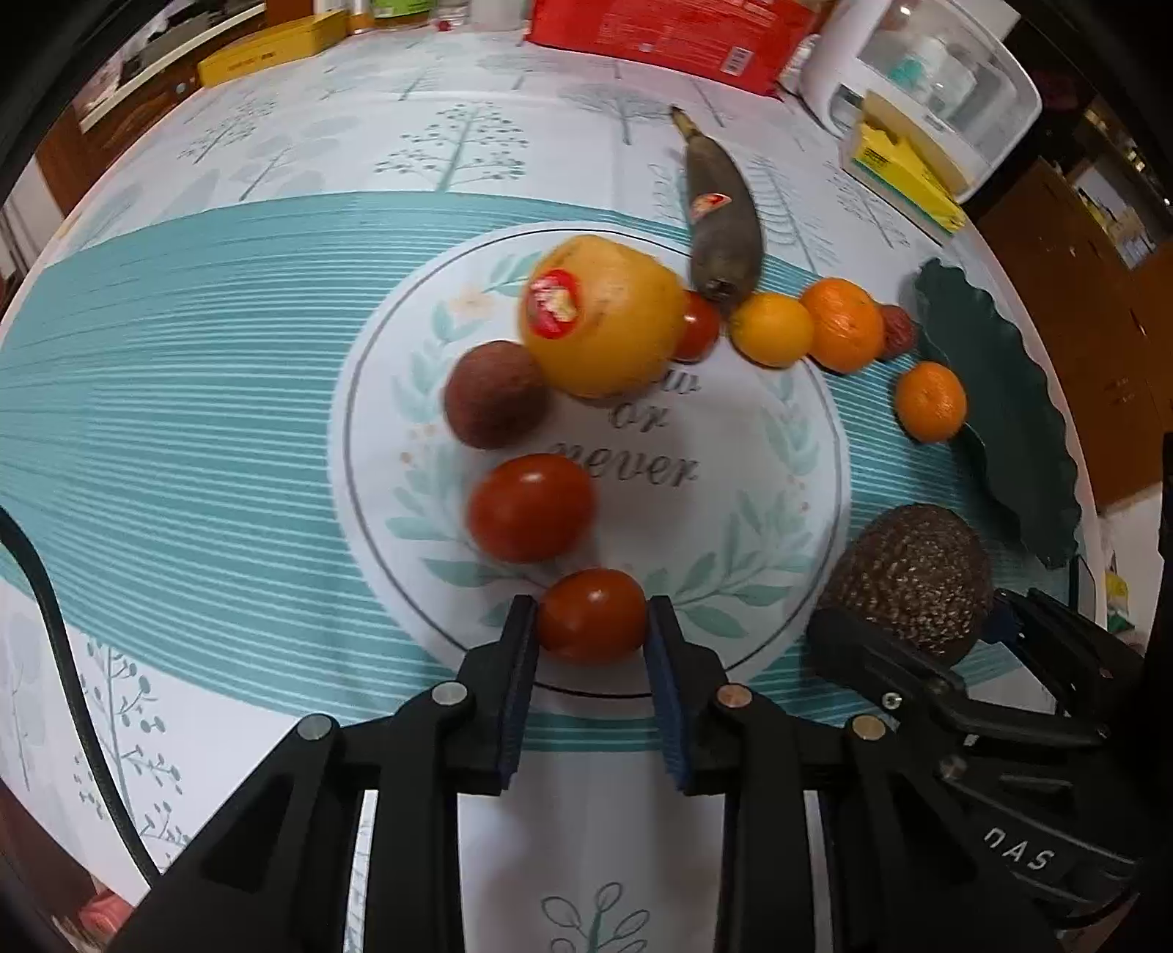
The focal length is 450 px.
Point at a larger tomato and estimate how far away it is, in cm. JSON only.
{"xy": [530, 506], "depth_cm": 11.0}
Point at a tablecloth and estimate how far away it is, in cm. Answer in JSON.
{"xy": [221, 411], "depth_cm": 12.5}
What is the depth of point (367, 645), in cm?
11.5
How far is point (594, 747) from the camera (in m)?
0.119
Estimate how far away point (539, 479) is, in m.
0.113
